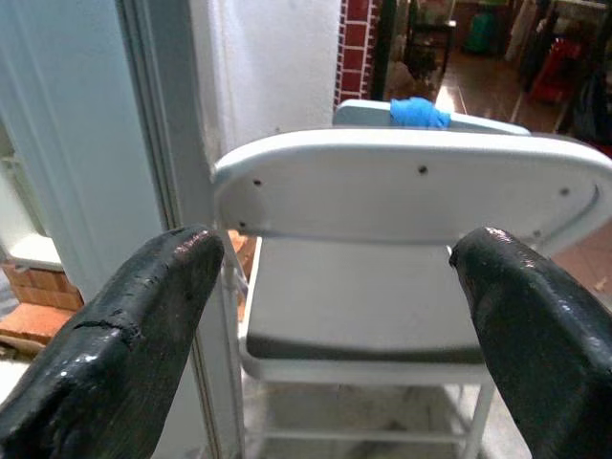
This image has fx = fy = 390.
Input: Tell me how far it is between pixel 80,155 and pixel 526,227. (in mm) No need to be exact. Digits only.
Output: 430
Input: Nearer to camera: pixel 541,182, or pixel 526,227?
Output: pixel 541,182
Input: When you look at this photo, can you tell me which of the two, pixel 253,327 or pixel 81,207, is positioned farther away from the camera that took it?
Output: pixel 253,327
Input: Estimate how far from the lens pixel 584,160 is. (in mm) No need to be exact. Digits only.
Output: 316
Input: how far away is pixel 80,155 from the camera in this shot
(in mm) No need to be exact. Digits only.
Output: 273
